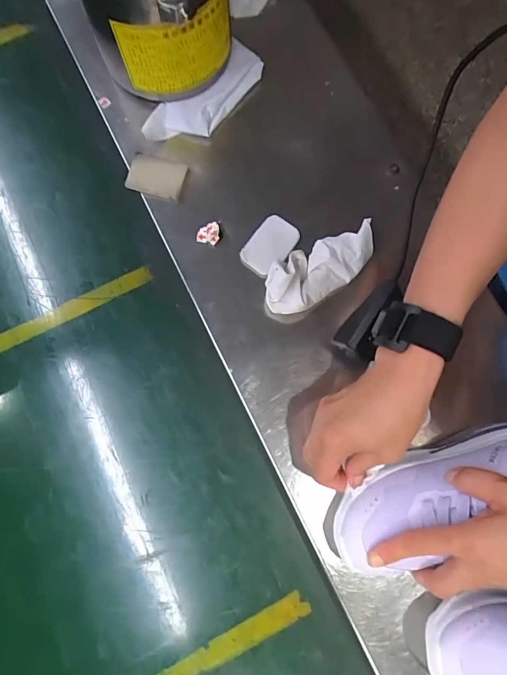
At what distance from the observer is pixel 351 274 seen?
389 millimetres

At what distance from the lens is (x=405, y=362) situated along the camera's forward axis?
28.4cm

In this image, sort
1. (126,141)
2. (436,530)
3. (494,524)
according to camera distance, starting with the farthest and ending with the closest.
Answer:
(126,141) → (436,530) → (494,524)

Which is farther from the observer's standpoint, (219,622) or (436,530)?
(219,622)

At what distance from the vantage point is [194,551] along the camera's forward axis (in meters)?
0.368

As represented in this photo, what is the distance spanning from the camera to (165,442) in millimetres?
389

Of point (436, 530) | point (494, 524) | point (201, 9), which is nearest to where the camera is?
point (494, 524)

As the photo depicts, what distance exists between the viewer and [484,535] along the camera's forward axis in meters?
0.253

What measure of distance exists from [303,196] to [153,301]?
195mm

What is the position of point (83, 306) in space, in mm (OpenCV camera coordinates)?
(-175, -32, 417)

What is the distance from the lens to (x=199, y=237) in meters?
0.403

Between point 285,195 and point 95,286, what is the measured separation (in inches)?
8.71

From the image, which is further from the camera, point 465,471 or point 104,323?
point 104,323

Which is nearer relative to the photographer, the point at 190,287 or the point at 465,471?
the point at 465,471

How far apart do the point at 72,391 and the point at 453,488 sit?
349mm

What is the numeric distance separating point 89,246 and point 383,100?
1.139 meters

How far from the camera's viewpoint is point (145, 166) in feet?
1.352

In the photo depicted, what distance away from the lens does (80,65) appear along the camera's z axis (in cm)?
44.1

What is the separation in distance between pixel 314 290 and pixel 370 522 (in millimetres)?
202

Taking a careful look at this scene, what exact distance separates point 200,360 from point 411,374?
207 millimetres

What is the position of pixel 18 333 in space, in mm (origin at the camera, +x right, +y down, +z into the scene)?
(-237, -4, 410)

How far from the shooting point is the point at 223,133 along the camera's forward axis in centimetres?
42.1

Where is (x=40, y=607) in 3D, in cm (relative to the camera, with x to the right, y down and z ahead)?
(-19.1, 24.4, 36.2)
